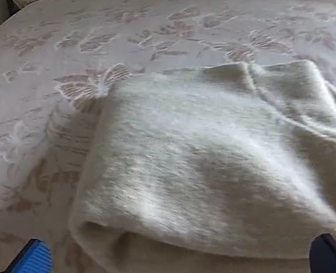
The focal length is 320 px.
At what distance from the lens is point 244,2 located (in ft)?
2.451

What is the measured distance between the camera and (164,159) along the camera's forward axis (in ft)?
0.642

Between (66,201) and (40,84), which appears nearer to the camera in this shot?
(66,201)

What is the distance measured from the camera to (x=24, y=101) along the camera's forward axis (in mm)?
431

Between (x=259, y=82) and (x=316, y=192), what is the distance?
14.3 cm

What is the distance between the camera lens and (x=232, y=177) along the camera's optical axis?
189 millimetres

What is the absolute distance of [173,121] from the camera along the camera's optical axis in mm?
230

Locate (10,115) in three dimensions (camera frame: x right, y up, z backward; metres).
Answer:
(-0.220, 0.031, -0.405)

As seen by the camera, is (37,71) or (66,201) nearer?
(66,201)

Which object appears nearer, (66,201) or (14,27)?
(66,201)

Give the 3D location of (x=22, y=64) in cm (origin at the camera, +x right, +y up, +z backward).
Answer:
(-27.1, 13.6, -53.9)

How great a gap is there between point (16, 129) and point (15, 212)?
0.147 m

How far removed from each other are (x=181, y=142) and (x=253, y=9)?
2.035ft

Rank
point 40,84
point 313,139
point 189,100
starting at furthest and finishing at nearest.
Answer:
point 40,84, point 189,100, point 313,139

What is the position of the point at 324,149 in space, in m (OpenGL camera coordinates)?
(0.110, -0.009, -0.205)

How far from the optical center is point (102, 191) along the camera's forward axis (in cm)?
18.2

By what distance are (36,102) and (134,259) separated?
0.317 metres

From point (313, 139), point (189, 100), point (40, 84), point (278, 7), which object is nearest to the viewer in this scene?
point (313, 139)

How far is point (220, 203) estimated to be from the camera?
0.184 meters

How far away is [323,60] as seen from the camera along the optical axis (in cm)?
47.4

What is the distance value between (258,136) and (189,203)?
0.245ft

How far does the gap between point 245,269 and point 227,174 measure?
64mm

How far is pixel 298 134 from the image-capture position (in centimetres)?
22.3
